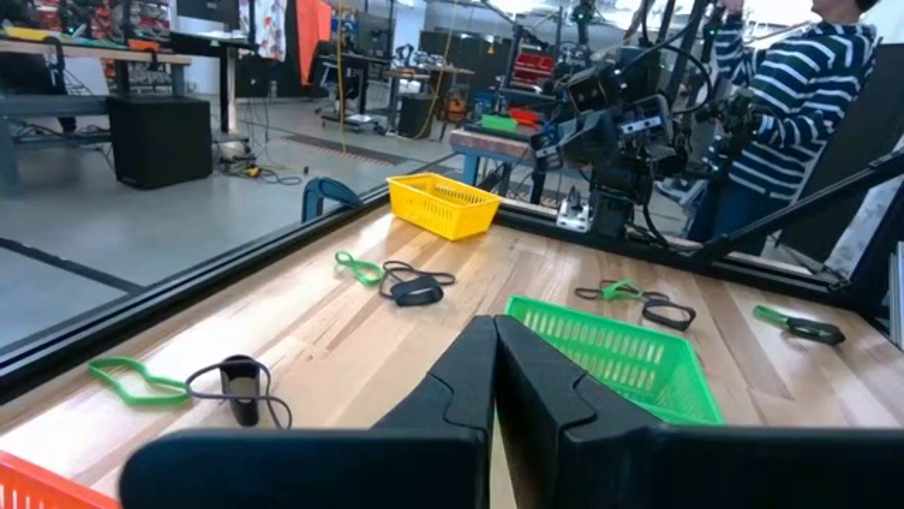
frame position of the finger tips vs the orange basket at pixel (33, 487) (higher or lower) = higher
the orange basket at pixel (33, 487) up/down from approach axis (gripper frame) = down by 93 mm
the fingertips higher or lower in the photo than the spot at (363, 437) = higher
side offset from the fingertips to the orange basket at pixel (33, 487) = left by 180 mm
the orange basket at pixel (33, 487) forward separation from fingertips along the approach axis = 43 mm
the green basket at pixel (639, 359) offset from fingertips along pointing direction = 236 mm
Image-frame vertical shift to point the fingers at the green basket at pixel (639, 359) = down
